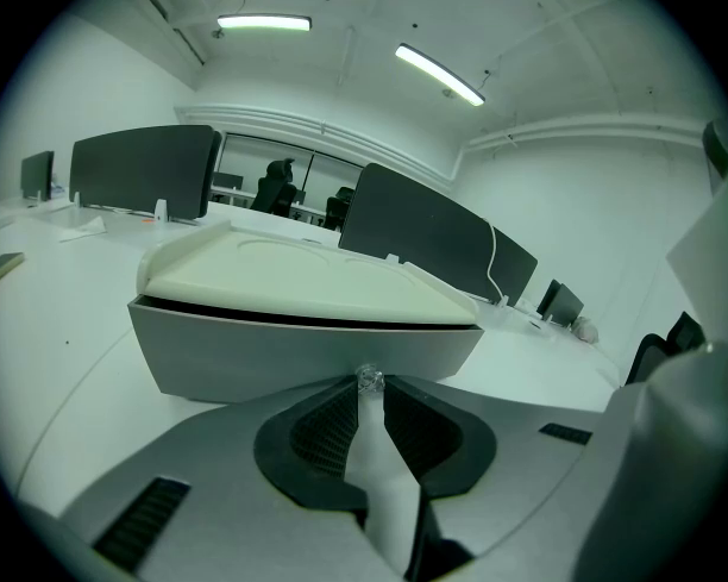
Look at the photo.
What depth would a depth sensor at the camera report for point (532, 241)?
Options: 329.1 cm | 153.2 cm
Answer:
153.2 cm
What's the range from the camera to point (352, 210)?
Options: 400.2 cm | 184.1 cm | 84.7 cm | 39.0 cm
Answer:
39.0 cm
How far back from the lens is point (533, 313)?
Options: 73.9 cm | 123.0 cm
Answer:
73.9 cm
How far is point (225, 180) from me, looking through this camera?
Options: 101.3 cm | 217.4 cm | 47.2 cm
Answer:
217.4 cm
is point (286, 194) further away than 100 cm from cam
Options: Yes | No
Answer:
Yes
From this vantage point, how far off is point (294, 356)?
Options: 9.6 cm | 34.7 cm | 18.3 cm
Answer:
9.6 cm
Camera-to-point (399, 187) range?
Options: 38.0 cm | 21.4 cm
Answer:
38.0 cm
